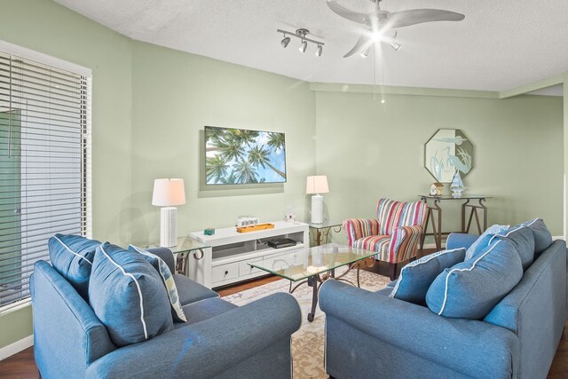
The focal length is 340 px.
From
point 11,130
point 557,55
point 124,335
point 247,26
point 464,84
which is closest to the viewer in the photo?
point 124,335

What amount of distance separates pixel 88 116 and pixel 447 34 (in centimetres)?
345

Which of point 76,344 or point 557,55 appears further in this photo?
point 557,55

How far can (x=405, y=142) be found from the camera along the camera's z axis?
18.1 feet

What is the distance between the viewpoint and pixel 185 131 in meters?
3.81

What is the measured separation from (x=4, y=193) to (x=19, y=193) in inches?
3.8

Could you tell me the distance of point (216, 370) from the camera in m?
1.29

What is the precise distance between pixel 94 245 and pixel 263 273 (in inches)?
96.9

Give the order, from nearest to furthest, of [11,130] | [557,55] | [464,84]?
[11,130]
[557,55]
[464,84]

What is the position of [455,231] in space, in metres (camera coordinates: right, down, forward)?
(2.90, 0.71, 5.71)

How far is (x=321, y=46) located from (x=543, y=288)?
267cm

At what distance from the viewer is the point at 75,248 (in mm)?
1773

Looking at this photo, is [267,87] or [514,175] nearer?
[267,87]

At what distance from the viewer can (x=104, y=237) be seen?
3148 mm

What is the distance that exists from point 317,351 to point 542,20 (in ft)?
11.2

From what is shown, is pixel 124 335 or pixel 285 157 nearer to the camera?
pixel 124 335

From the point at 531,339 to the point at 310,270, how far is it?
147 centimetres

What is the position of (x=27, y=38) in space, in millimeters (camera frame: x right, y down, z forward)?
(-1887, -1108, 2479)

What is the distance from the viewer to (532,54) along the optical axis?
12.7ft

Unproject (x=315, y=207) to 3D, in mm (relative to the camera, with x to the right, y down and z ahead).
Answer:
(437, 246, 4676)

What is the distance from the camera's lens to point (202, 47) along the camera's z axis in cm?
363

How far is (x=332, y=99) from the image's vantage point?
514 cm

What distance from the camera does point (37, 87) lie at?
2590 millimetres
